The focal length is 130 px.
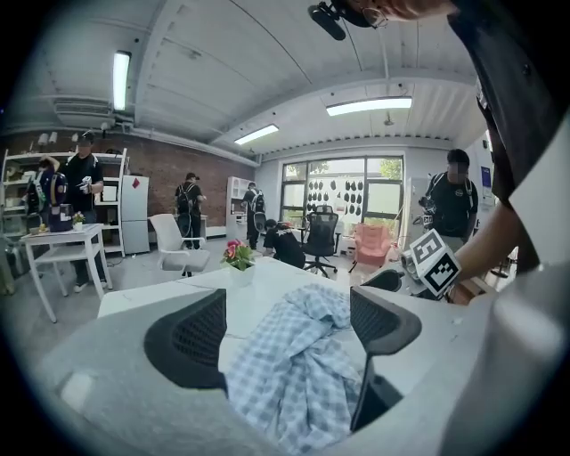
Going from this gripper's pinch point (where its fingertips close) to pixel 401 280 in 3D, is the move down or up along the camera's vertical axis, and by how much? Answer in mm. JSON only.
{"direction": "down", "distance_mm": 57}

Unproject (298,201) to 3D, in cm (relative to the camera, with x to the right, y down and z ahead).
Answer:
(37.7, -69.9, 427.0)

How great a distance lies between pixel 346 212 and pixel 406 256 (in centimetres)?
353.5

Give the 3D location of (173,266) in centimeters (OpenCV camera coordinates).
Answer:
(-110.6, 42.3, 104.2)

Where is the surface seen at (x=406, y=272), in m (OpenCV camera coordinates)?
(0.234, 0.098, 0.203)

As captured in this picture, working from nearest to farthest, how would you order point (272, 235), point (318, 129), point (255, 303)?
1. point (255, 303)
2. point (272, 235)
3. point (318, 129)

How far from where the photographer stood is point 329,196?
3.682 meters

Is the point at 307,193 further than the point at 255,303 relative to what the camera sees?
Yes

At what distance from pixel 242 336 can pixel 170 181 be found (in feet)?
12.837

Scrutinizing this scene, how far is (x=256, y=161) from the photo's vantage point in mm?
4449

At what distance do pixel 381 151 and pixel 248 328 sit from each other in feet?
12.725

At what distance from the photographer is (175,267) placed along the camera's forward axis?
104.7cm

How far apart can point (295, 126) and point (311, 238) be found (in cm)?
249.1

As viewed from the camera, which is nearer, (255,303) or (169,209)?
(255,303)

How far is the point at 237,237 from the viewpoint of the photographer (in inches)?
149.32

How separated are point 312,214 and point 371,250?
1.283m

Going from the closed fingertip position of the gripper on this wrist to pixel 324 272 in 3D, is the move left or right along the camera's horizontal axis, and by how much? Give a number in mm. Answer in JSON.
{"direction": "right", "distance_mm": 578}

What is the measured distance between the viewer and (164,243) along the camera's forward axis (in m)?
1.031

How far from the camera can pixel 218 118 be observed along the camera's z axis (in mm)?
2242

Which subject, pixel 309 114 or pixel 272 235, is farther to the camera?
pixel 309 114

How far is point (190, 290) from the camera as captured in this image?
1.117 ft

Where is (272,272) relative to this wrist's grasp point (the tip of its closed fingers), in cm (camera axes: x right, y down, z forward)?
(-7.1, 15.5, 43.1)

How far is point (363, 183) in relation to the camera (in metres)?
3.131

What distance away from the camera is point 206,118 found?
7.201 feet

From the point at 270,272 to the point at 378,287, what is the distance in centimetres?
41.3

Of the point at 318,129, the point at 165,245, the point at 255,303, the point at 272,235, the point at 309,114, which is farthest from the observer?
the point at 318,129

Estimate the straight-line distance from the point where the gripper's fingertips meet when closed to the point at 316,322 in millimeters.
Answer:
202
